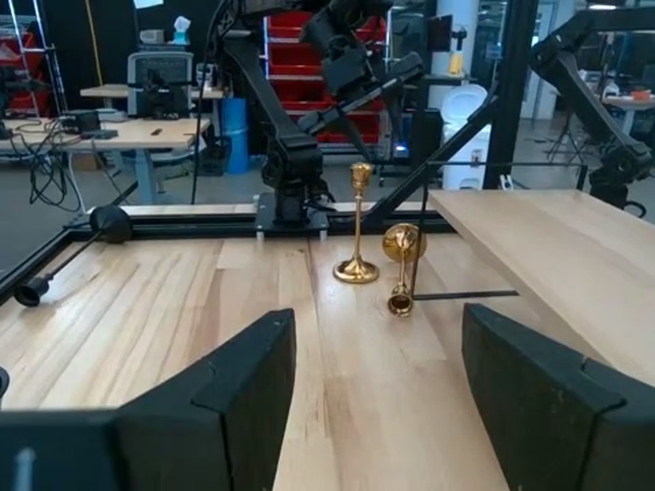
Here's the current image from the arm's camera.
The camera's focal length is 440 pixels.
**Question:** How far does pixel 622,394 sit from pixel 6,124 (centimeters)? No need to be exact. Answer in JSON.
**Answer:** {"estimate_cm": 266}

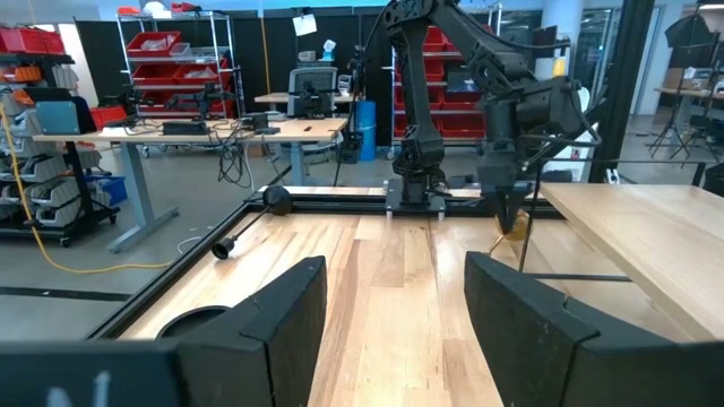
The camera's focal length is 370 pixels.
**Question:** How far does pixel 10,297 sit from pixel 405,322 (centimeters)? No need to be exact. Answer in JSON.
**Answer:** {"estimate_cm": 259}

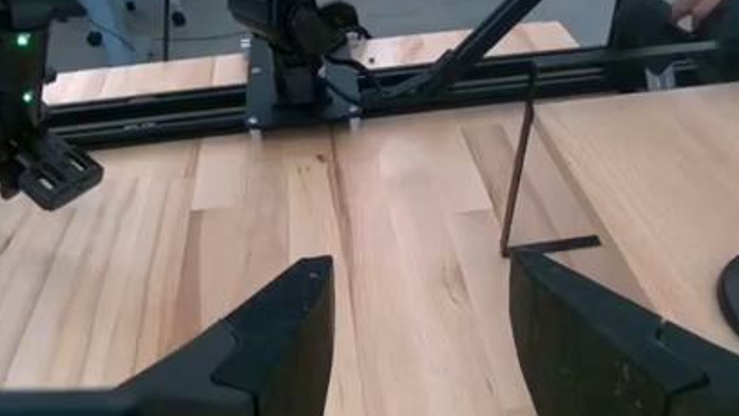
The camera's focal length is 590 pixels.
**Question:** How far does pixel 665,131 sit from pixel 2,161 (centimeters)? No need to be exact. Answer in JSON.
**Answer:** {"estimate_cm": 48}

